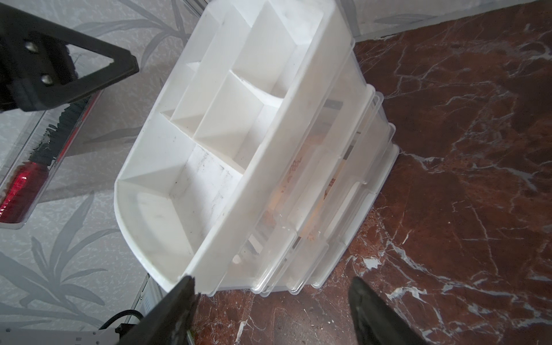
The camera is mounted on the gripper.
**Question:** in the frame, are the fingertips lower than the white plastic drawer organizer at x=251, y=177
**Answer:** Yes.

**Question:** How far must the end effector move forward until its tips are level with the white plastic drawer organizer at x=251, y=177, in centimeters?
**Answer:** Estimated 5.5 cm.

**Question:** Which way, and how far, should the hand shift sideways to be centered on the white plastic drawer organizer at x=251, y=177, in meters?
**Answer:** For the white plastic drawer organizer at x=251, y=177: 0.013 m to the left.

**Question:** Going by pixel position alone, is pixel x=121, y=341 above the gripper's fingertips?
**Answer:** No.

